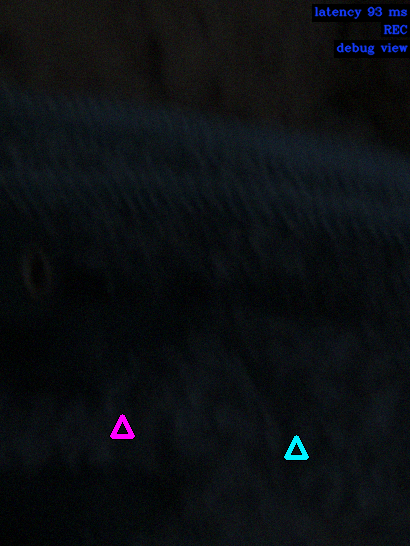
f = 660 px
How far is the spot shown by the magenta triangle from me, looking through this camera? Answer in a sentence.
The camera is separated from the spot shown by the magenta triangle by 8cm.
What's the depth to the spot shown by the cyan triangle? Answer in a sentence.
By my estimate, the spot shown by the cyan triangle is 9cm from the camera.
